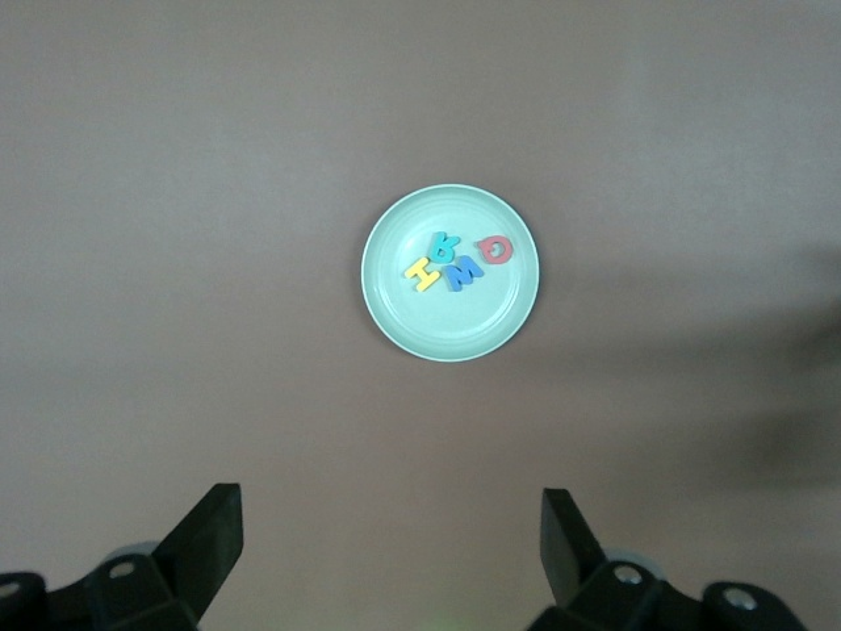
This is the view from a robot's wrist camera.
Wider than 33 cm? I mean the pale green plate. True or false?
false
